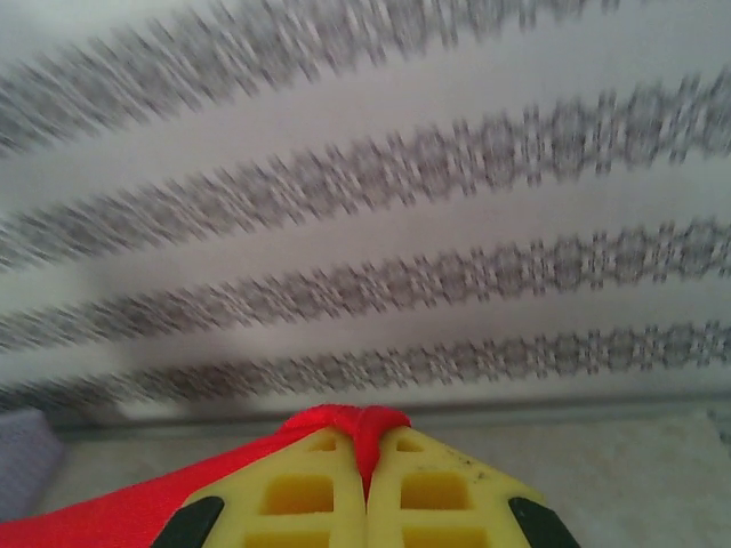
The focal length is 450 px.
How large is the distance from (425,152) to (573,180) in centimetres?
14.0

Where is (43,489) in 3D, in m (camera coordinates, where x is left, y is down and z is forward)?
(0.479, 0.313, 0.662)

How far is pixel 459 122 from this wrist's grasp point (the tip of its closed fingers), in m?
0.359

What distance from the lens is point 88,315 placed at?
0.607 meters

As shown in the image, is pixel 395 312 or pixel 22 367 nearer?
pixel 395 312

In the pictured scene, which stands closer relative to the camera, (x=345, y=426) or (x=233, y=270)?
(x=345, y=426)

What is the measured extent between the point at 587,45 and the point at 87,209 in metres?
0.522

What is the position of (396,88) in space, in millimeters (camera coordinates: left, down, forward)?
(-27, -164, 386)

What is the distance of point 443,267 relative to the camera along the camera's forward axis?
48.9 centimetres

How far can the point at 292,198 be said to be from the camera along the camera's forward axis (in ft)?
1.516

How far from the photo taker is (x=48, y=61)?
16.07 inches

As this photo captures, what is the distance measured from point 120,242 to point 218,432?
1.039ft

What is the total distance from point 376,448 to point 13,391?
89.3 cm

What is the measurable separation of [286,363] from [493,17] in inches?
18.29

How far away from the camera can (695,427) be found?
50.1 cm

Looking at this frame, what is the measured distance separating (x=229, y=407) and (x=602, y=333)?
1.732ft

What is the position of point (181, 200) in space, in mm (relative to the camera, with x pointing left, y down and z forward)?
(198, -84, 481)

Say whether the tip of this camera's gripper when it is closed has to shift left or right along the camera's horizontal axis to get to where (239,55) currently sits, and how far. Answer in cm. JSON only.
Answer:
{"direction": "left", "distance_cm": 11.0}

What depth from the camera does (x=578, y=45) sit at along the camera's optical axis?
348 mm

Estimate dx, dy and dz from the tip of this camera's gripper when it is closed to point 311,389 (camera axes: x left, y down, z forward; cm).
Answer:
(7.8, 12.2, 54.4)

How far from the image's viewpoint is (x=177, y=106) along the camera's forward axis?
42.0cm

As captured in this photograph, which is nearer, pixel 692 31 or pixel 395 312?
pixel 692 31

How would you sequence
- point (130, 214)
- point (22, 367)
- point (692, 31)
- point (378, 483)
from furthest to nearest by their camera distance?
point (22, 367), point (130, 214), point (692, 31), point (378, 483)

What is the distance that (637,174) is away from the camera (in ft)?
1.315

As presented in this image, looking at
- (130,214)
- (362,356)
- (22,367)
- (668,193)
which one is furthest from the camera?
(22,367)

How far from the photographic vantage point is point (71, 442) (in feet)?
2.392

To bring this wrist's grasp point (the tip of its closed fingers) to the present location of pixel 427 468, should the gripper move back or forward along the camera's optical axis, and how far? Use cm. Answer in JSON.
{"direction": "back", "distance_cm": 2.2}
